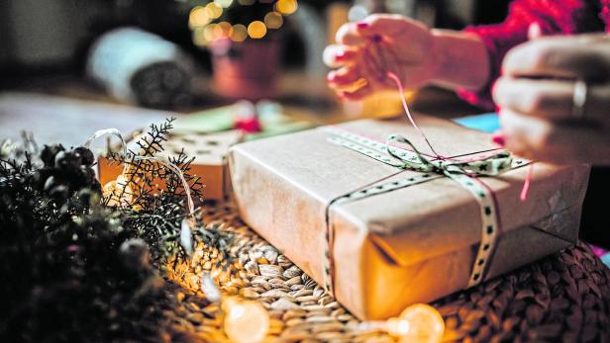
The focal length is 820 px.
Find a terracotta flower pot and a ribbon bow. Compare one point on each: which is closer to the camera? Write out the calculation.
Terracotta flower pot: at (246, 68), depth ≈ 120.5 cm
Ribbon bow: at (449, 163), depth ≈ 53.4 cm
Depths: 53.4 < 120.5
Answer: ribbon bow
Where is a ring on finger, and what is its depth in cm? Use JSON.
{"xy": [579, 100], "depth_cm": 43.4}
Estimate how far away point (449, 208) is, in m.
0.479
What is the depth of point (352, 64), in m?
0.666
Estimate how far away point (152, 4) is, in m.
1.505
